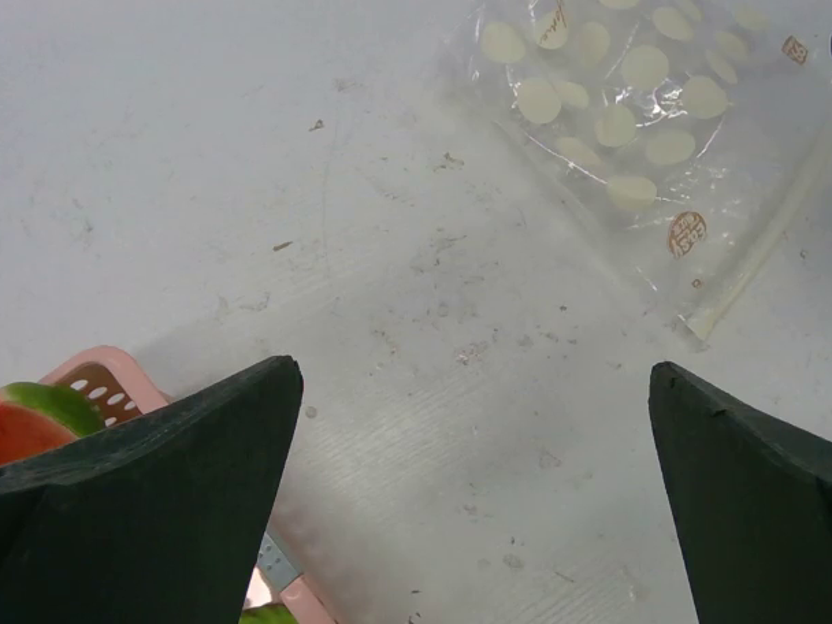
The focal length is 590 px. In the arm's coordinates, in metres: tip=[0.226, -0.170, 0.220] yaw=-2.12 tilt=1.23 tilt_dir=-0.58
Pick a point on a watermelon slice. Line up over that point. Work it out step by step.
Watermelon slice: at (34, 415)
Where the gripper would land: (460, 453)
Error right in the image ≈ -0.180 m
Error up in the image ≈ 0.003 m
Image right, in the arm's axes = (cos(yaw), sin(yaw)) = (cos(-2.12), sin(-2.12)) = (-0.522, -0.853)
Image up, in the arm's axes = (-sin(yaw), cos(yaw)) = (0.853, -0.522)
Move = error right · image right + error up · image up = -0.180 · (-0.522, -0.853) + 0.003 · (0.853, -0.522) = (0.097, 0.152) m
Target = tip + move = (0.226, -0.170) + (0.097, 0.152) = (0.323, -0.018) m
Length of the move = √(0.097² + 0.152²) = 0.180 m
Lined up before moving (within 0.02 m)? 0.180 ≥ 0.02, so no
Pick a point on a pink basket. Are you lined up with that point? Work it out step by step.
Pink basket: at (103, 374)
Where the gripper would land: (460, 453)
Error right in the image ≈ -0.172 m
Error up in the image ≈ 0.027 m
Image right, in the arm's axes = (cos(yaw), sin(yaw)) = (cos(-2.12), sin(-2.12)) = (-0.522, -0.853)
Image up, in the arm's axes = (-sin(yaw), cos(yaw)) = (0.853, -0.522)
Move = error right · image right + error up · image up = -0.172 · (-0.522, -0.853) + 0.027 · (0.853, -0.522) = (0.113, 0.133) m
Target = tip + move = (0.226, -0.170) + (0.113, 0.133) = (0.339, -0.037) m
Length of the move = √(0.113² + 0.133²) = 0.175 m
Lined up (within 0.02 m)? 0.175 ≥ 0.02, so no
